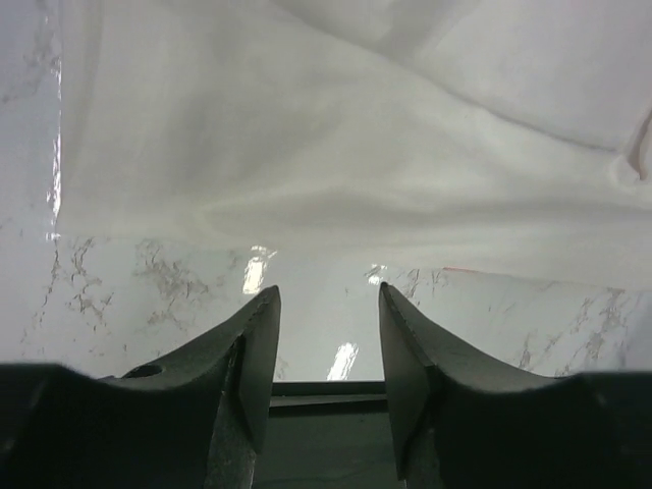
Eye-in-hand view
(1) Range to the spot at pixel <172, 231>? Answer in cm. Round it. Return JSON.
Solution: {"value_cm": 21}
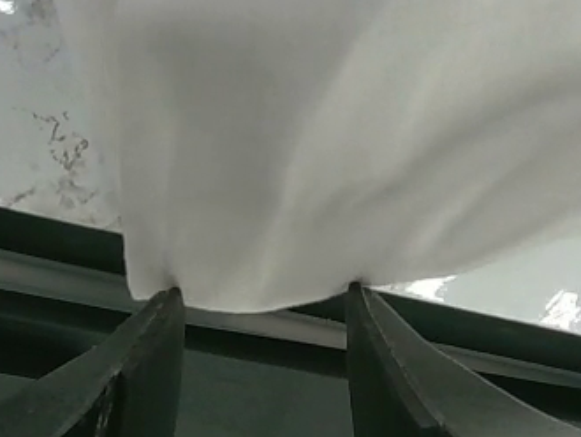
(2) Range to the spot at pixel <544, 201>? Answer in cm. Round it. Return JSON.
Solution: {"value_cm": 15}
